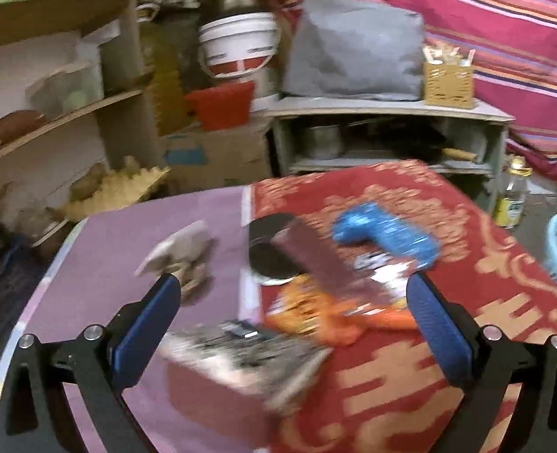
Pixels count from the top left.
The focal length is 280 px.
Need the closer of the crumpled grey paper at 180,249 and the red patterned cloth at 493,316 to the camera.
The red patterned cloth.
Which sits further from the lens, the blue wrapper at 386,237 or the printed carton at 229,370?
The blue wrapper.
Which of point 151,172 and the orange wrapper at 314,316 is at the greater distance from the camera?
Point 151,172.
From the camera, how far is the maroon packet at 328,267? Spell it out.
Twenty-six centimetres.
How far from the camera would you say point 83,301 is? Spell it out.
Twenty-nine centimetres.
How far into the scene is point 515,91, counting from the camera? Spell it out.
Seventy-five centimetres.
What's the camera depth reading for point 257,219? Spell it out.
Thirty-three centimetres.
